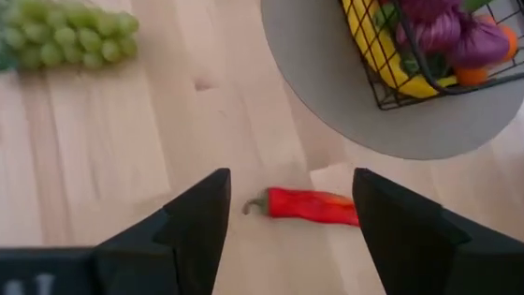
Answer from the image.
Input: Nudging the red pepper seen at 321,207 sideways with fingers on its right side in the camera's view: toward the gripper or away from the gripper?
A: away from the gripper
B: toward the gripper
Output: B
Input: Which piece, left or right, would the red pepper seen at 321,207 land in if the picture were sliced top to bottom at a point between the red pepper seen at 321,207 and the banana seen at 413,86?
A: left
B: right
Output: A
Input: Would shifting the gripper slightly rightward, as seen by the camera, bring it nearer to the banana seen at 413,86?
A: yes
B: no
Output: A
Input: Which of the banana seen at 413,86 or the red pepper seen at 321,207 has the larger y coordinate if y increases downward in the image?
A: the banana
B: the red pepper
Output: B
